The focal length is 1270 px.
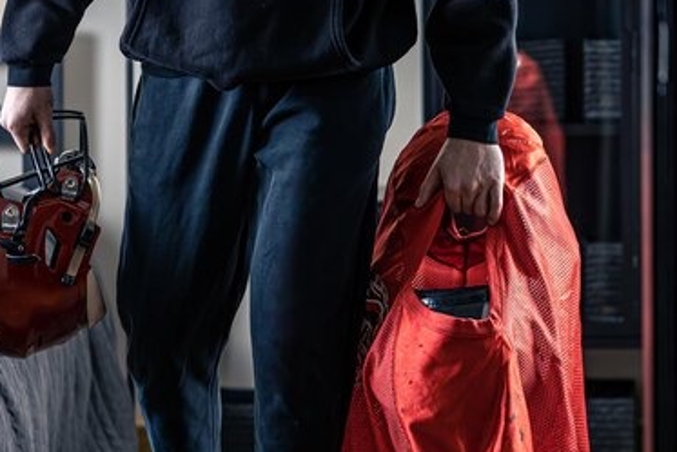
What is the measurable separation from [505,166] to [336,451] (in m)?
0.47

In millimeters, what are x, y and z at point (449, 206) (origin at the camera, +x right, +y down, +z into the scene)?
(148, -27, 1700)

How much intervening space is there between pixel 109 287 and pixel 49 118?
1.64 metres

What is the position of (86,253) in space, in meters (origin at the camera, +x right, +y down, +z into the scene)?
(-0.33, 0.04, 1.66)

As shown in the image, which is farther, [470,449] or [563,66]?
[563,66]

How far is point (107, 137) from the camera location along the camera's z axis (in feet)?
11.3

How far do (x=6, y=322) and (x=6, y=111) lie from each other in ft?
0.92

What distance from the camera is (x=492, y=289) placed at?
66.8 inches

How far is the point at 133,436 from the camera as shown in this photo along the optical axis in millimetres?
2948

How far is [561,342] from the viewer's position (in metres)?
1.75

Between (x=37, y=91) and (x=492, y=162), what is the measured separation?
23.6 inches

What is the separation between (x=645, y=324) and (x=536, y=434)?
650mm

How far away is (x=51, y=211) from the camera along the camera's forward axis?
1636 millimetres

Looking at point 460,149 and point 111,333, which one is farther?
point 111,333

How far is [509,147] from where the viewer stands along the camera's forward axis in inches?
70.2

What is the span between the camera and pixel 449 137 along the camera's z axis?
1.66 metres

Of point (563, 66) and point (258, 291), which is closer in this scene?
point (258, 291)

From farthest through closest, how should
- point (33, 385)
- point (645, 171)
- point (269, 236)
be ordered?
point (33, 385), point (269, 236), point (645, 171)

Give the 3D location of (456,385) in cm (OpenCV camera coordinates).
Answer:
(15, 21, 162)

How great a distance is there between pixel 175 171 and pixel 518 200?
18.5 inches

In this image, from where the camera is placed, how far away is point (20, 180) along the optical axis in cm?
164

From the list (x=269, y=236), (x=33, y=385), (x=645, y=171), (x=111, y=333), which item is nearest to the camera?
(x=645, y=171)

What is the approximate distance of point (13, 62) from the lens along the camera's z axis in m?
1.66
